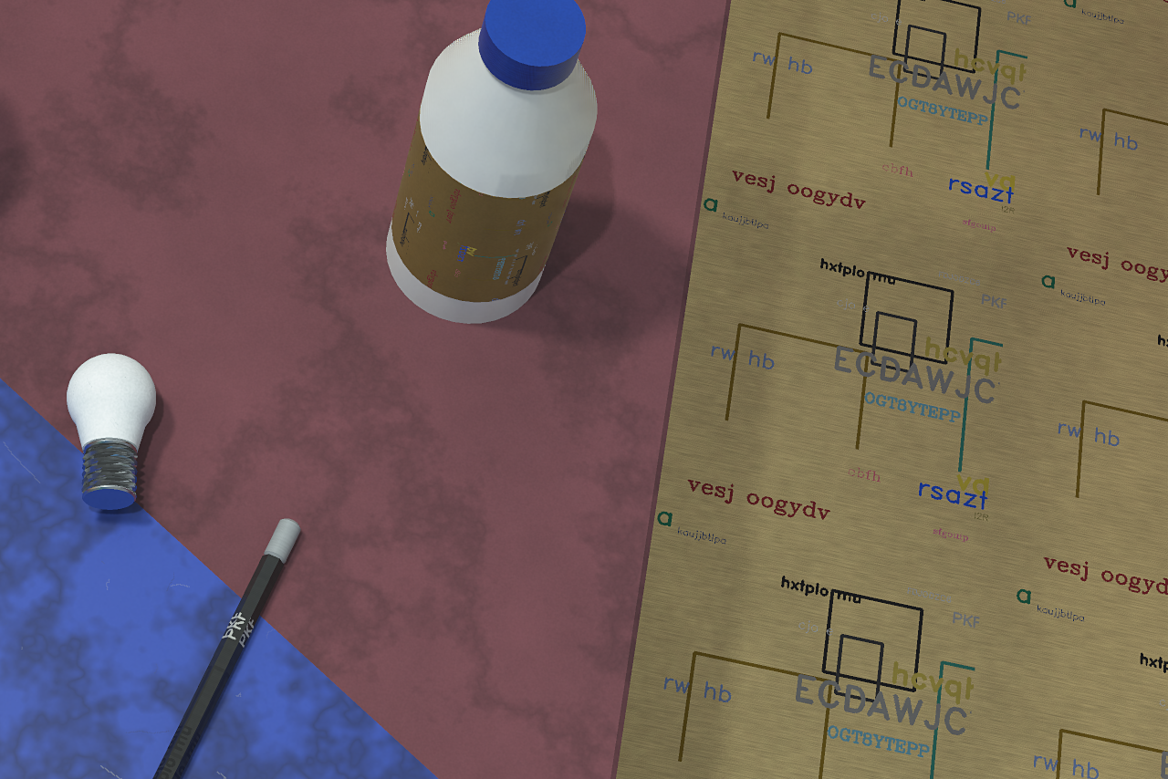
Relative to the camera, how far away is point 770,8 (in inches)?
77.37

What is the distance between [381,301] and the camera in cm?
94.5

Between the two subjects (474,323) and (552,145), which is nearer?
(552,145)

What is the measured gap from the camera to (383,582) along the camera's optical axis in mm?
900

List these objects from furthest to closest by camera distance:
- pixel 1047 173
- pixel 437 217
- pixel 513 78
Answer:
pixel 1047 173
pixel 437 217
pixel 513 78

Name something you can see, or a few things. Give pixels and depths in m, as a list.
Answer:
- bulb (110, 425): 0.881 m

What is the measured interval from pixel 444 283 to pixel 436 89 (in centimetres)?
8.2

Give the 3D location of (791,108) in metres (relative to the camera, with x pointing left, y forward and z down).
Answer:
(-0.140, 1.931, -0.190)

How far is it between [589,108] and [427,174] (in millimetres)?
56

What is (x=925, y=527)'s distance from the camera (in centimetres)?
180.5

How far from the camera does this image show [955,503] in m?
1.817

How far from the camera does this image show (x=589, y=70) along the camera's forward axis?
3.288ft

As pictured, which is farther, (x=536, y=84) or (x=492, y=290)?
(x=492, y=290)

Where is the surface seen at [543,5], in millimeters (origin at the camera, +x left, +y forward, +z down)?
(12, 842, -113)

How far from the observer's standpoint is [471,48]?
0.856 metres

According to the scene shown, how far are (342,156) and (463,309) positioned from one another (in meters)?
0.073

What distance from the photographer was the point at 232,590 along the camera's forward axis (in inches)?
34.99

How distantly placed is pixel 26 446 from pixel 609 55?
25.3 cm
